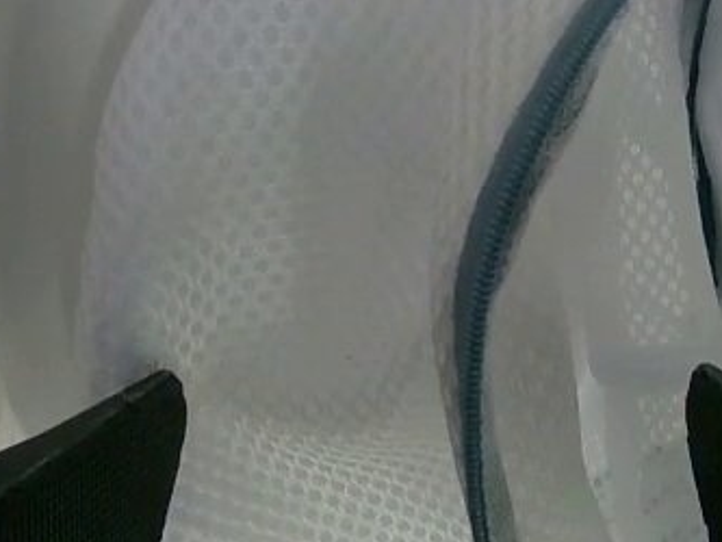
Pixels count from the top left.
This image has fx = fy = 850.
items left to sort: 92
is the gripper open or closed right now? Open, fingers wide apart
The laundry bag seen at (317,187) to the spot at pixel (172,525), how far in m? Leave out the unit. 0.065
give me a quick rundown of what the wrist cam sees White mesh fabric with a honeycomb hole pattern fills most of the view, and a blue-grey zipper or trim strip curves down it right of center. Two dark, ridged gripper fingertips poke in at the lower left and right edges. A plain pale surface shows along the left side.
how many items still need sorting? There are 92 items left to sort.
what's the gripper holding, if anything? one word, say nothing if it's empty Nothing
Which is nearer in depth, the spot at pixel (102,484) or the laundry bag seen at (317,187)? spot at pixel (102,484)
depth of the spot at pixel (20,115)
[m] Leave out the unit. 0.145
